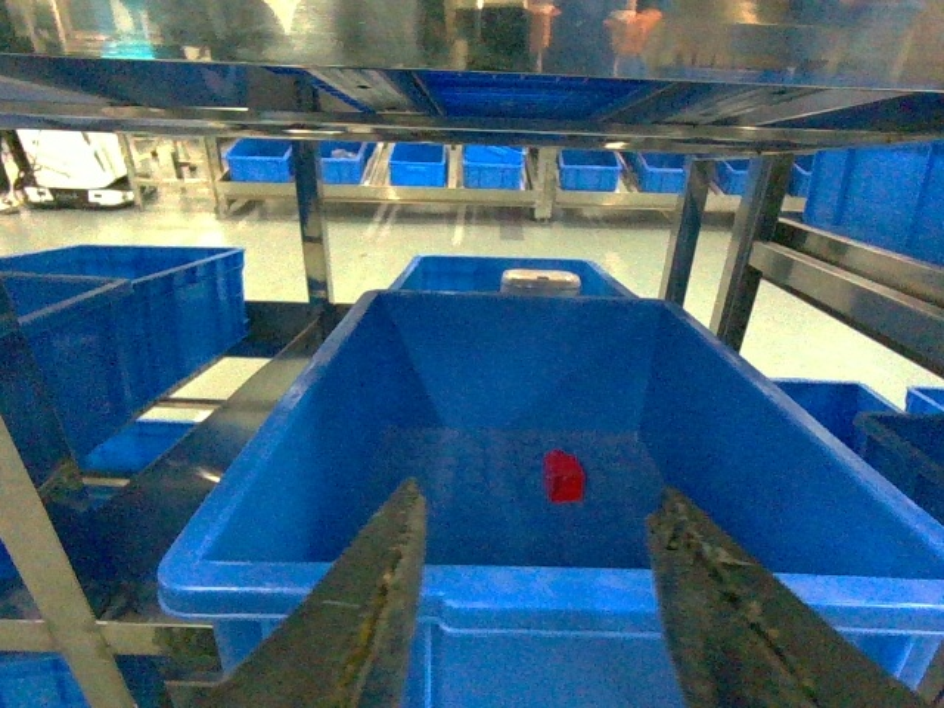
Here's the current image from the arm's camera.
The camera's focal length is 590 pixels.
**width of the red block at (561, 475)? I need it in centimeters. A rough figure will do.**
4 cm.

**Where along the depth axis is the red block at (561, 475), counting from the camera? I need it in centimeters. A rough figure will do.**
58 cm.

